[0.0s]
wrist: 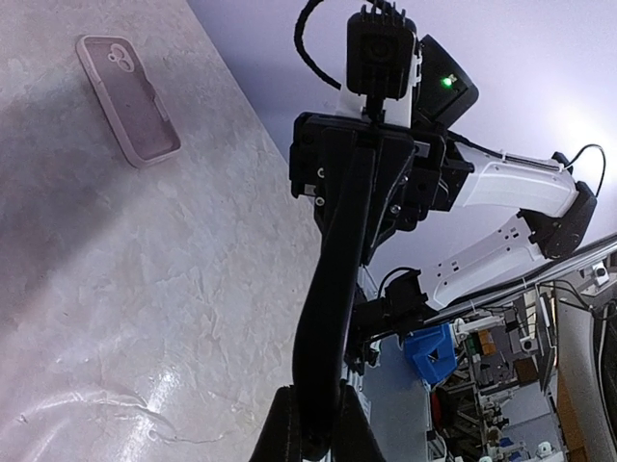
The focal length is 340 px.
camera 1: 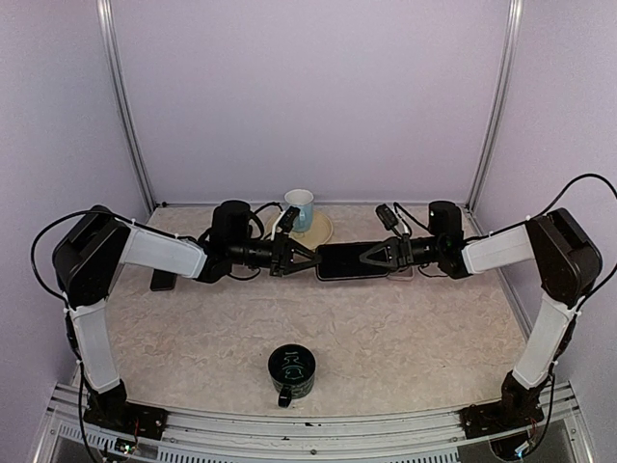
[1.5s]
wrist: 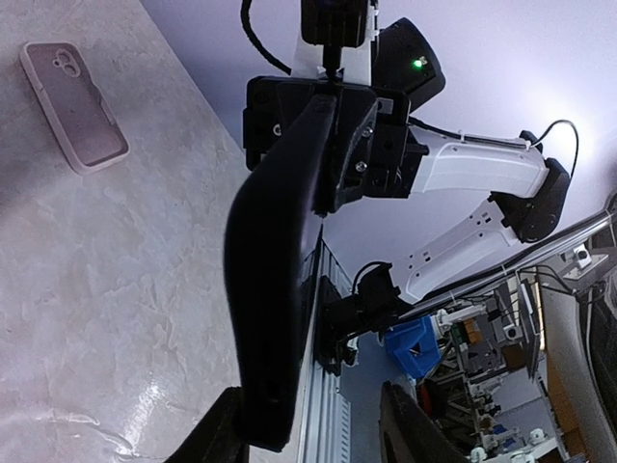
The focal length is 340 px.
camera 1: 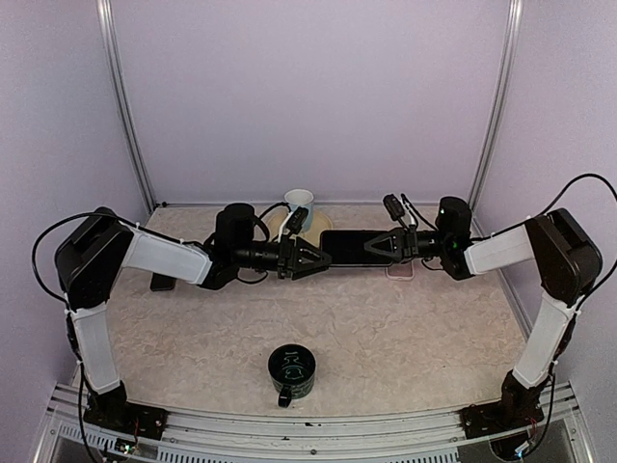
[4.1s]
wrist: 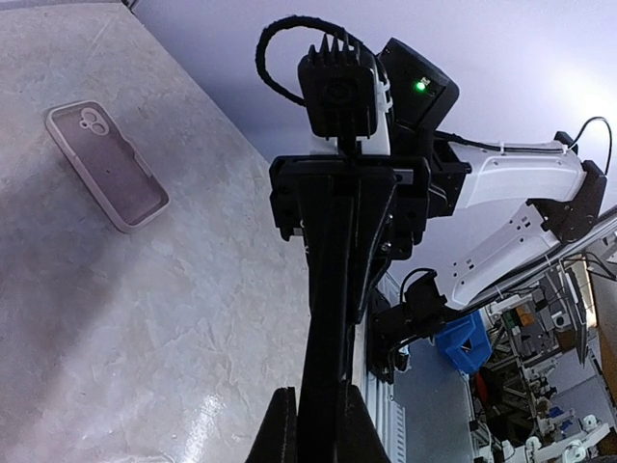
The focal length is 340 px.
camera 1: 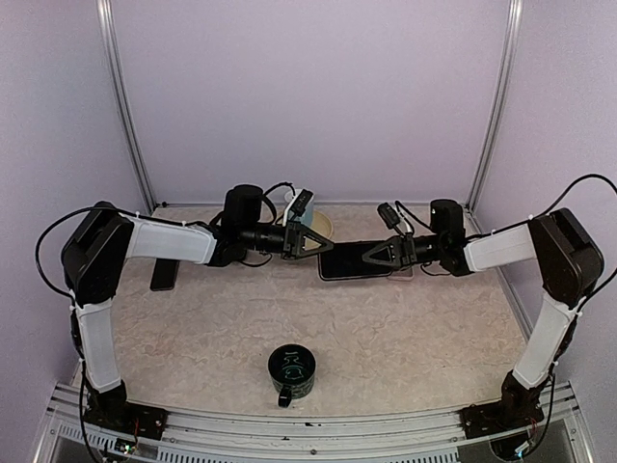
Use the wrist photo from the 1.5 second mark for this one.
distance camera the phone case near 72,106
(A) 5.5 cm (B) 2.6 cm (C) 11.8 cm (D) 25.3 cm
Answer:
D
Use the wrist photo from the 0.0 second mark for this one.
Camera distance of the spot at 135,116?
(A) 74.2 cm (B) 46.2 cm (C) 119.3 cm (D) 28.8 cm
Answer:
D
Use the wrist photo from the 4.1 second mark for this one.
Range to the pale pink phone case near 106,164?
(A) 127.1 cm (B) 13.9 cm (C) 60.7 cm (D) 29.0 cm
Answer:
D
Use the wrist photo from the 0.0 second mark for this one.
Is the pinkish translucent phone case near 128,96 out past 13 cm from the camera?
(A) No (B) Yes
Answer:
B
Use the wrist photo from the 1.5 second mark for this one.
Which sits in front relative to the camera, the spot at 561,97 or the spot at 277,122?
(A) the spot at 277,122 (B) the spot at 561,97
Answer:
A
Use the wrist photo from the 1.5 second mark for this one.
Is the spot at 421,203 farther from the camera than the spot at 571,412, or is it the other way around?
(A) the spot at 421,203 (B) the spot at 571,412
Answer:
B
